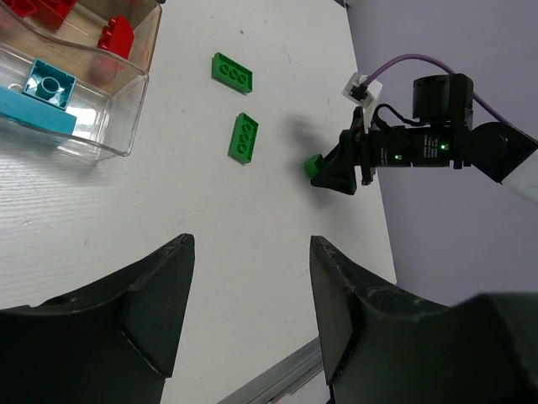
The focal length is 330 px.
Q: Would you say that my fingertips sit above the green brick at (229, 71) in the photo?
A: No.
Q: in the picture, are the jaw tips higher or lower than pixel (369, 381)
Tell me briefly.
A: In the picture, the jaw tips appear higher than pixel (369, 381).
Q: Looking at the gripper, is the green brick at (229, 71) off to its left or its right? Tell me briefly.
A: Pretty sure it's left.
